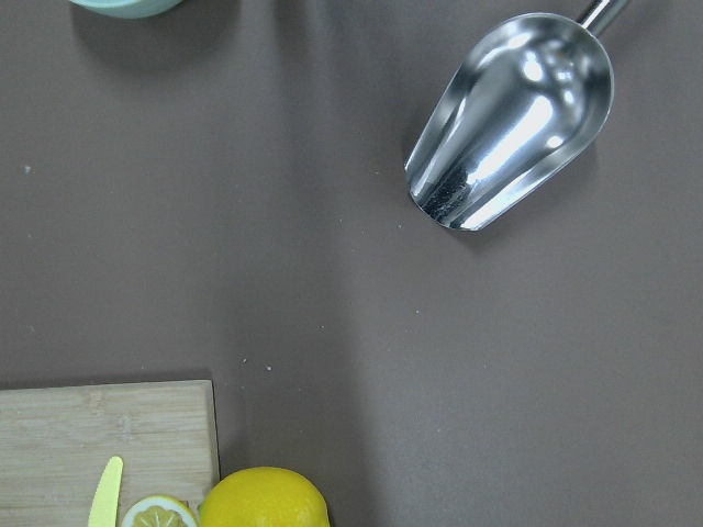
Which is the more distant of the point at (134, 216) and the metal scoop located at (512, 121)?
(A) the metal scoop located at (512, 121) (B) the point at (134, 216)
(B)
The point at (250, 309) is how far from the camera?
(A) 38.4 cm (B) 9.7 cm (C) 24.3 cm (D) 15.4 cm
(A)
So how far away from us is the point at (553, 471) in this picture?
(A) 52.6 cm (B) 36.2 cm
(B)
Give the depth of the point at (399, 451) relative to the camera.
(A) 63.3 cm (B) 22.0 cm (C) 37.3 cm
(C)
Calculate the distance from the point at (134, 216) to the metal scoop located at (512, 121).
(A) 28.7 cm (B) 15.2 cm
(A)
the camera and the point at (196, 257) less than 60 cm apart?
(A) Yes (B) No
(A)
